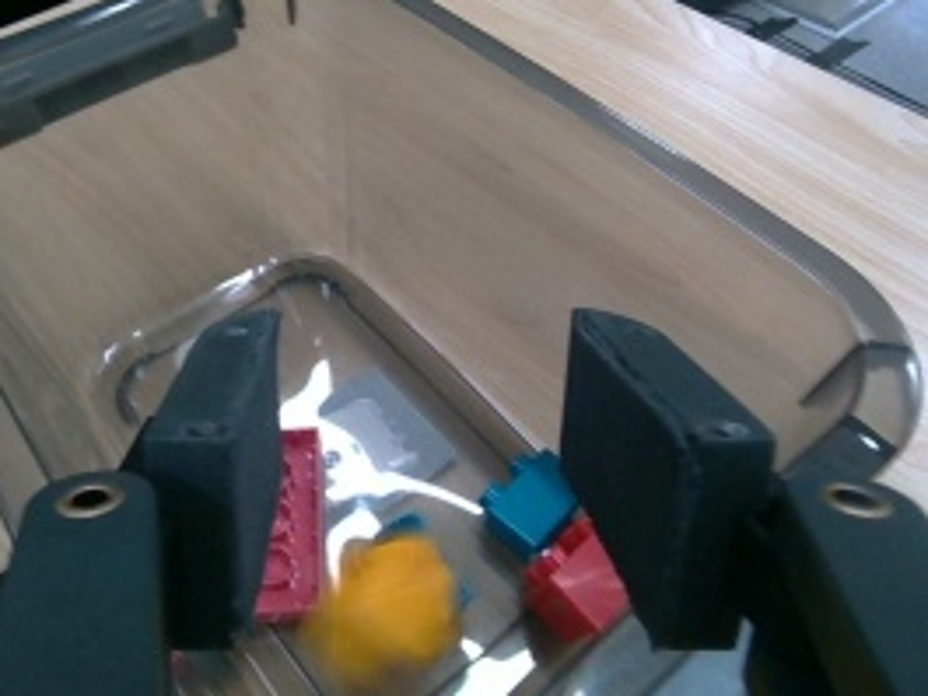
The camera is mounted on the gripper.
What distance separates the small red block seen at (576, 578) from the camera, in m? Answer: 0.213 m
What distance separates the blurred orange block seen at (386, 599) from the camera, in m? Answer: 0.228 m
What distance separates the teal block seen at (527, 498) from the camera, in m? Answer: 0.246 m
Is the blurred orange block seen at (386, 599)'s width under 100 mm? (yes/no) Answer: yes
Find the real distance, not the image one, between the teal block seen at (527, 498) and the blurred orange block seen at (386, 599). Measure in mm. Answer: 56 mm
